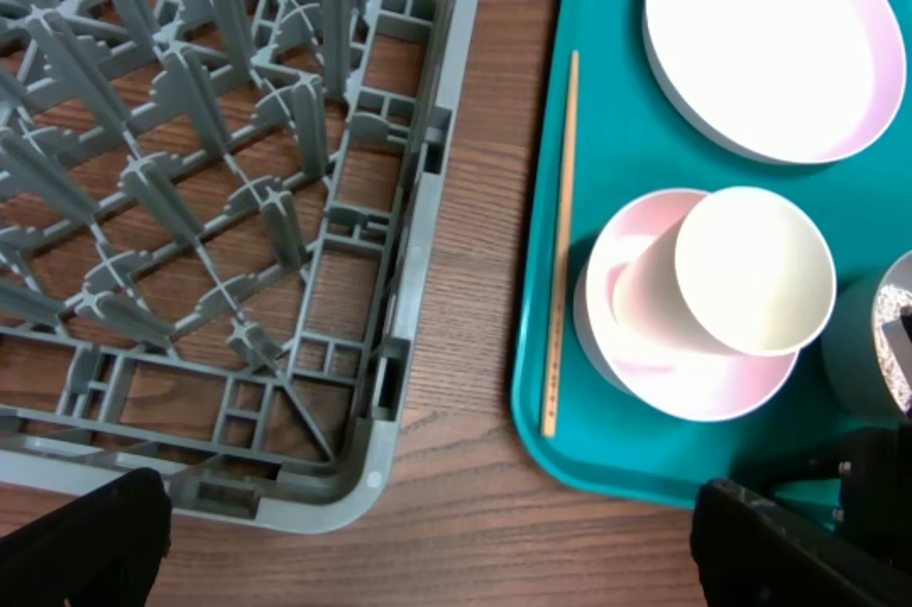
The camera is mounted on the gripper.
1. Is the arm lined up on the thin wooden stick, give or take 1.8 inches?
no
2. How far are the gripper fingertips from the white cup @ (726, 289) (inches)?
7.6
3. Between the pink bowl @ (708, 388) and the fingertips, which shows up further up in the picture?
the pink bowl @ (708, 388)
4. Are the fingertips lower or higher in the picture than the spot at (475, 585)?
higher
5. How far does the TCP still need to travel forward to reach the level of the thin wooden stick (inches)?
7.5
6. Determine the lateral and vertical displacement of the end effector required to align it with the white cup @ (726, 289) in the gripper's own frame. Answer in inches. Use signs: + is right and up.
(5.0, -1.0)
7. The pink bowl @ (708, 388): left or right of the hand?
right
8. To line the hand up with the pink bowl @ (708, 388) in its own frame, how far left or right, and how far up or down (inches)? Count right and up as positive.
(5.5, -3.5)
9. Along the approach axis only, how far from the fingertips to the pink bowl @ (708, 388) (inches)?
6.4
